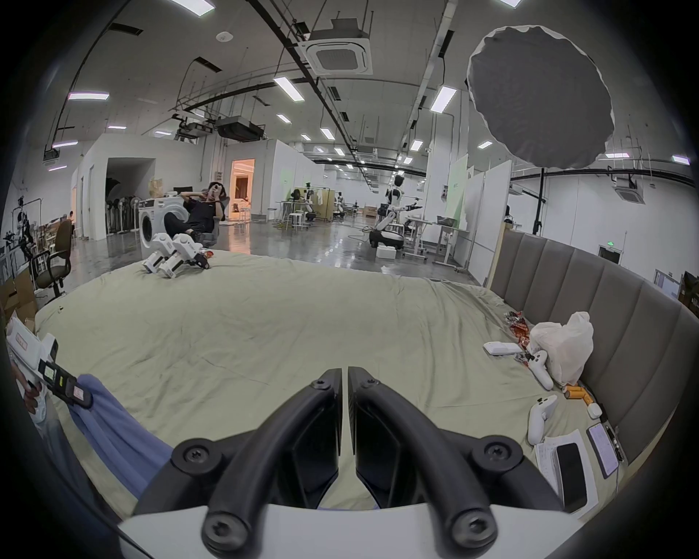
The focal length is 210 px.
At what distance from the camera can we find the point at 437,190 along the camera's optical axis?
16.593ft

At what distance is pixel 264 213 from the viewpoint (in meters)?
6.364

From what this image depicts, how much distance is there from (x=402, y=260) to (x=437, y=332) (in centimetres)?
307.3

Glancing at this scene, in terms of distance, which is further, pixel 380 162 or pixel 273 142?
pixel 380 162

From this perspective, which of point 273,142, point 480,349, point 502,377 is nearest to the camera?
point 502,377

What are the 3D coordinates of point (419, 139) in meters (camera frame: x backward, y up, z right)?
(-5.505, 4.597, 2.275)

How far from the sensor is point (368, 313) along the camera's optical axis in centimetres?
64.0

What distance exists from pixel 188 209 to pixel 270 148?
5160 mm

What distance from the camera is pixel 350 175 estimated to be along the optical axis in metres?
6.498

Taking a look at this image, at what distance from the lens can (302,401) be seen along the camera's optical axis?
68 millimetres

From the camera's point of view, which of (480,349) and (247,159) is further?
(247,159)

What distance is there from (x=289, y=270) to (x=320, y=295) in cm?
28.7

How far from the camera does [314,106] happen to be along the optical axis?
505.9 cm

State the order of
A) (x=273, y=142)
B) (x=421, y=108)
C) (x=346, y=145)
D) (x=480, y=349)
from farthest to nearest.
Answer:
(x=346, y=145) > (x=273, y=142) > (x=421, y=108) > (x=480, y=349)

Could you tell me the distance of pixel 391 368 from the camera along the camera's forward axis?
41.8cm

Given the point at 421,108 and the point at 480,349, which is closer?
the point at 480,349

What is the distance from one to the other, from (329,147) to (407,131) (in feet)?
9.165

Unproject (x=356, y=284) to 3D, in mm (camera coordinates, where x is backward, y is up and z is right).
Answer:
(-860, -20, 28)

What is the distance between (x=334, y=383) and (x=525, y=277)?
0.978 metres

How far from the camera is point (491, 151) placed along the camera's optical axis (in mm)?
4791

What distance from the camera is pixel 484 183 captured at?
8.726ft

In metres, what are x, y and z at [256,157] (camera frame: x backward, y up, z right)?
(-5.854, 4.205, -3.222)

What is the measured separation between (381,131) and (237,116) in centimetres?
485.4
